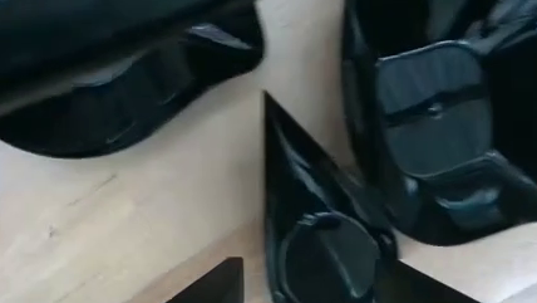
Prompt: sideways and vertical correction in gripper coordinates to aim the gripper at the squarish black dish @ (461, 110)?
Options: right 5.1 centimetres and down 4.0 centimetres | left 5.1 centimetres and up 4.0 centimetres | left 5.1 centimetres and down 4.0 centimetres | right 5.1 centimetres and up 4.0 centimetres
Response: right 5.1 centimetres and up 4.0 centimetres

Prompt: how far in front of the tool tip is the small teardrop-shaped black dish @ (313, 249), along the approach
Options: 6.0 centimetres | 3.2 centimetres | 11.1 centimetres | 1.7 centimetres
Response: 3.2 centimetres

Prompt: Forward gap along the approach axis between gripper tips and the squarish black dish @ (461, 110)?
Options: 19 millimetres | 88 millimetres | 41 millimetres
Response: 41 millimetres

